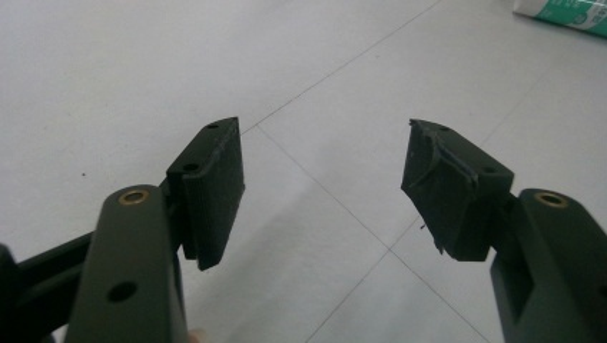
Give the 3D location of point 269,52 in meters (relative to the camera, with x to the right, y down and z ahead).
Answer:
(-0.021, -0.076, 0.196)

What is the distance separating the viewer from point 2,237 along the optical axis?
12.9 centimetres

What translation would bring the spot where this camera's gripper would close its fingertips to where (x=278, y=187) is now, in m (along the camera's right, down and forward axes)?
(-0.017, 0.012, 0.042)

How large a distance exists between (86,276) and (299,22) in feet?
0.66

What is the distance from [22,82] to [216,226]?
0.553 feet

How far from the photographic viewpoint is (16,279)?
0.197 feet

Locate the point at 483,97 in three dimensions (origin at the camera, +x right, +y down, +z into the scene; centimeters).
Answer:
(10.9, -4.5, 18.8)

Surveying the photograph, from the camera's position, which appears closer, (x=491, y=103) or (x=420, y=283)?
(x=420, y=283)

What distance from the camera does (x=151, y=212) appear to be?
70 millimetres

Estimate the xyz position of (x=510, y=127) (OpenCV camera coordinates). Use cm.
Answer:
(11.9, -2.5, 17.8)

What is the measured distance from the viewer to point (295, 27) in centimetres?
20.9

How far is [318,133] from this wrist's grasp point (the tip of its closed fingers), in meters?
0.06

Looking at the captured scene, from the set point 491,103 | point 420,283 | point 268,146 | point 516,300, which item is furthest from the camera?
point 491,103

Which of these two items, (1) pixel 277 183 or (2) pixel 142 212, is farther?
(1) pixel 277 183

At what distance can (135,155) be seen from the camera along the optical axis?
0.15 metres

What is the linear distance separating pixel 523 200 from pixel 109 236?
0.09 meters

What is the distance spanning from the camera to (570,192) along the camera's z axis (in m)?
0.16

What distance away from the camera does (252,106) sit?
0.17 meters

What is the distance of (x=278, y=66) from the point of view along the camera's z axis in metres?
0.19

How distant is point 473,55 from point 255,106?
0.15 m

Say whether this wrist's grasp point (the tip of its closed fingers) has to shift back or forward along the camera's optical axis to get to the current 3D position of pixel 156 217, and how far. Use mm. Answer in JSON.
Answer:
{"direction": "back", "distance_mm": 39}

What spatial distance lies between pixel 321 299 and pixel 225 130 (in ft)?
0.25

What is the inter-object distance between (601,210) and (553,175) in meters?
0.03

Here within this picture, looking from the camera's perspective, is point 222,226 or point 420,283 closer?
point 222,226

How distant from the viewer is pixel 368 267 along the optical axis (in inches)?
5.25

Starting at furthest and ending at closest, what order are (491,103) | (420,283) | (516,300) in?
(491,103)
(420,283)
(516,300)

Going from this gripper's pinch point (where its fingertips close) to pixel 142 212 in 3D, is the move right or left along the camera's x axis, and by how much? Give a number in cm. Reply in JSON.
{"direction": "left", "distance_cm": 4.1}
